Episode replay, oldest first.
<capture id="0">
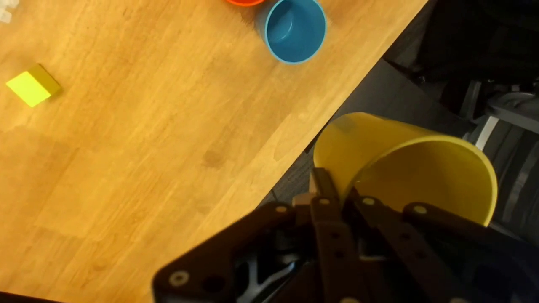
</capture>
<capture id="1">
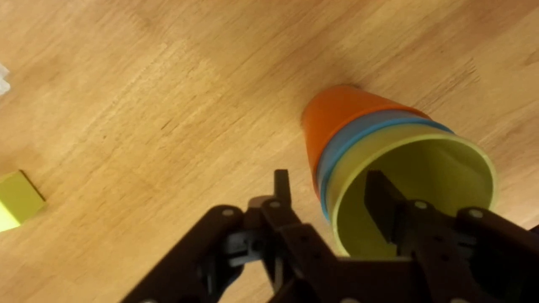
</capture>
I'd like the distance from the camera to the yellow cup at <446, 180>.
Estimated at 6.9 in.
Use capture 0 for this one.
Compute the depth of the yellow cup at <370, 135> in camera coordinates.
The depth is 6.1 in.
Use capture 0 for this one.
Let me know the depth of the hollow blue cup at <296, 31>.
Depth: 16.7 in.
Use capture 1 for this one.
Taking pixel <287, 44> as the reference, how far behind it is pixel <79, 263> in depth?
by 2.9 in
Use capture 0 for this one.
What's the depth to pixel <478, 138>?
About 45.3 in from the camera.
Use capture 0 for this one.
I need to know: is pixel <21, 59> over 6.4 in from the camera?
Yes
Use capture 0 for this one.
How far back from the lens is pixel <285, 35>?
Estimated at 17.4 in.
